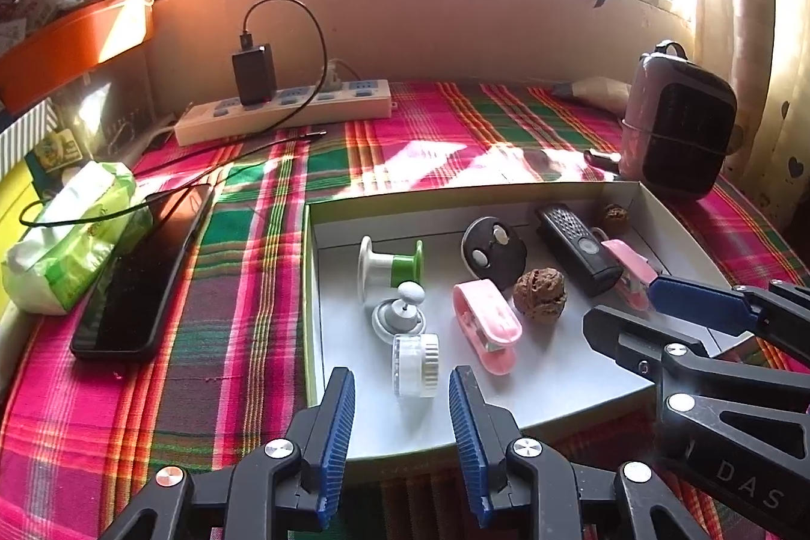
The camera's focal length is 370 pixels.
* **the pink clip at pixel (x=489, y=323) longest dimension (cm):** 4.7
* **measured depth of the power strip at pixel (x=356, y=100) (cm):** 35.9
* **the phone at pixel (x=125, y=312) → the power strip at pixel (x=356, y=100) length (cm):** 30.1
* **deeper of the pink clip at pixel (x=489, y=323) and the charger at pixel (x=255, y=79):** charger
